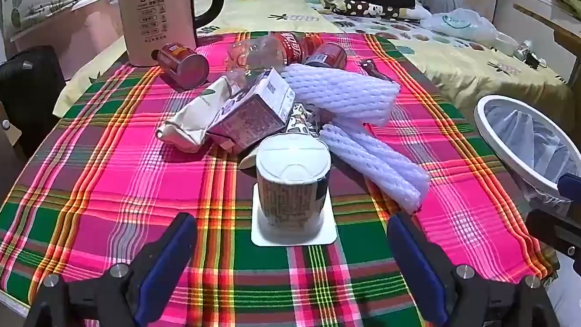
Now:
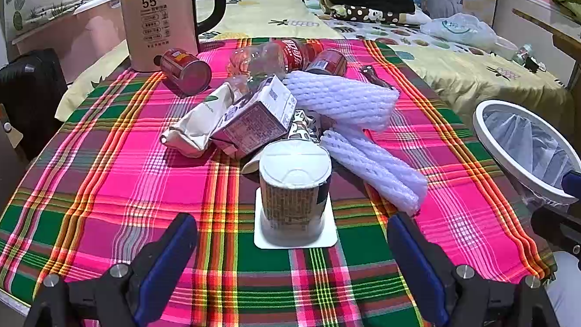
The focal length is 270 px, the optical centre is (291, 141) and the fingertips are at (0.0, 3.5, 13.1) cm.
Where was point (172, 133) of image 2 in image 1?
[168, 127]
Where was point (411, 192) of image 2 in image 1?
[412, 188]
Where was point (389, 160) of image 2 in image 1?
[390, 154]
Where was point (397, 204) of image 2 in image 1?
[398, 200]
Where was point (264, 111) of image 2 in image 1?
[262, 105]
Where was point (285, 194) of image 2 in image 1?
[282, 190]
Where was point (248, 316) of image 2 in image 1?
[245, 316]
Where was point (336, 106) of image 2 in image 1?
[335, 100]
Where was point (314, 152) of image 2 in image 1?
[313, 146]
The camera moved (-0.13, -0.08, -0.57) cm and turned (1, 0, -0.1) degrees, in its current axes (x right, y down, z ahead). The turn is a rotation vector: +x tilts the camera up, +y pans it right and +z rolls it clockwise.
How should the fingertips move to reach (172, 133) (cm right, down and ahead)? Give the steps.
Same point in image 1: (168, 127)
Lens distortion: small
Without the rotation = (168, 127) rotated by (-1, 0, 0.1) degrees = (168, 132)
Disparity in x = 168 - 172 = -4 px, too small to triangulate
Estimated depth: about 22.7 cm
Right of the camera: about -10.7 cm
Down from the camera: about -0.8 cm
Offset = (right, down, depth) - fingertips = (-10.7, -0.8, 22.7) - (0.0, 3.5, 13.1) = (-10.7, -4.3, 9.6) cm
Would the fingertips close on that exact spot? no
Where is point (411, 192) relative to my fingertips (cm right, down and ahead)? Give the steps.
Same point in image 1: (412, 188)
Lens distortion: small
Without the rotation = (412, 188) rotated by (-1, 0, 0.1) degrees = (412, 193)
Disparity in x = 412 - 411 = 1 px, too small to triangulate
Estimated depth: about 19.3 cm
Right of the camera: about 9.4 cm
Down from the camera: about 4.0 cm
Offset = (right, down, depth) - fingertips = (9.4, 4.0, 19.3) - (0.0, 3.5, 13.1) = (9.4, 0.5, 6.2) cm
Would the fingertips close on that exact spot? no
